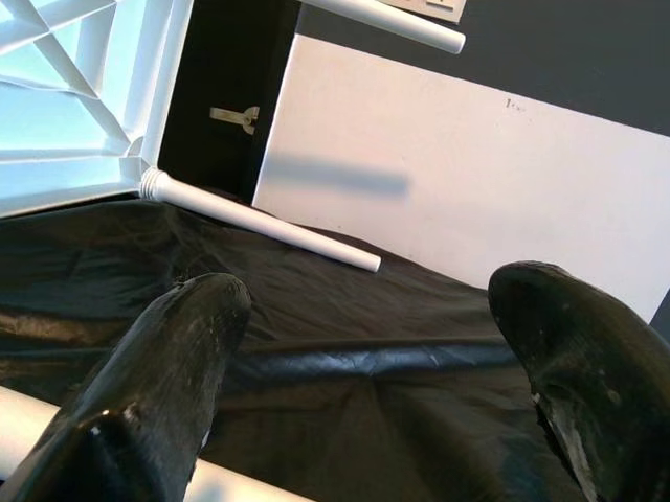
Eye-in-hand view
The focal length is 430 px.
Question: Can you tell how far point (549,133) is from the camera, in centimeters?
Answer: 78.8 cm

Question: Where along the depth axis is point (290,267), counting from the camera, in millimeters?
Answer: 549 mm

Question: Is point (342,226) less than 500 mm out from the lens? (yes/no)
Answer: no

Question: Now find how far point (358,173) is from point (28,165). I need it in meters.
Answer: 0.576 m

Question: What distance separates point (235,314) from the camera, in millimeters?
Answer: 91 mm

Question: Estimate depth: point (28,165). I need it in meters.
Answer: 0.396 m

